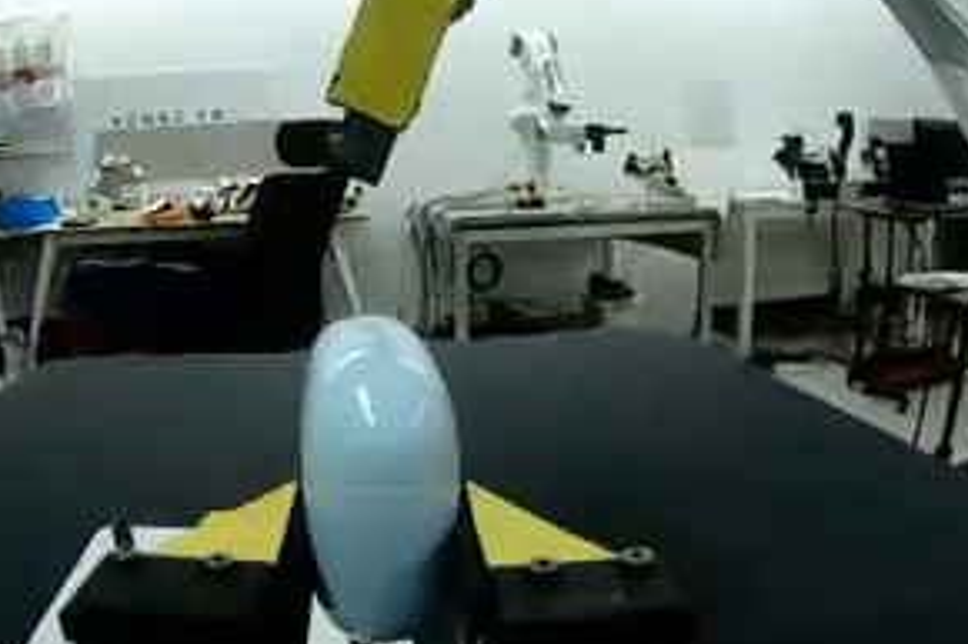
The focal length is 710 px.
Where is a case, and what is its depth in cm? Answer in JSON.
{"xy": [382, 472], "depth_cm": 9.0}
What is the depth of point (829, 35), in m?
3.140
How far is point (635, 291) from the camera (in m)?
3.007
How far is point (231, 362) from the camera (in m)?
0.680
